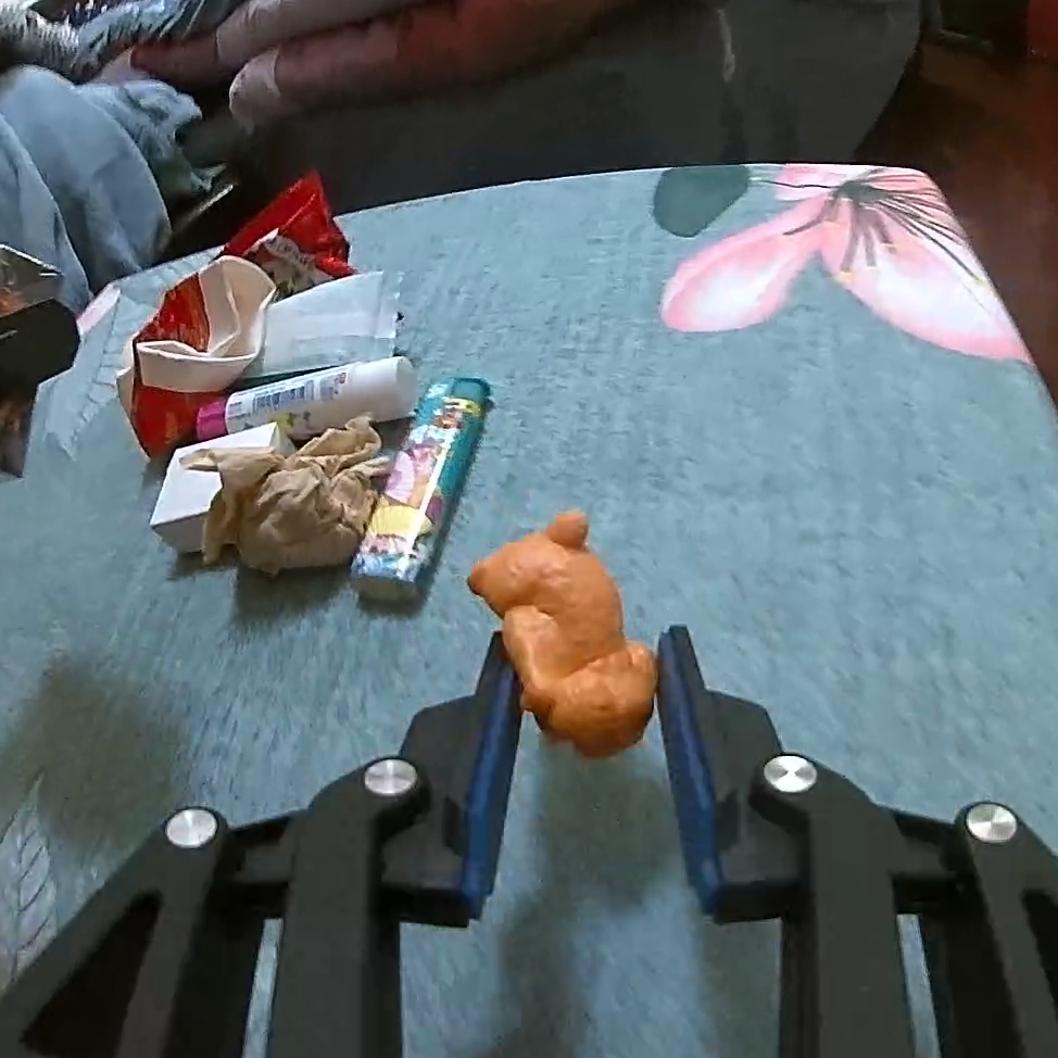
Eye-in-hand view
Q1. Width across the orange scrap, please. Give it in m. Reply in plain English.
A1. In reality, the orange scrap is 0.022m wide.

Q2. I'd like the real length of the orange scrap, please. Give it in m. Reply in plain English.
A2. End to end, the orange scrap spans about 0.044m.

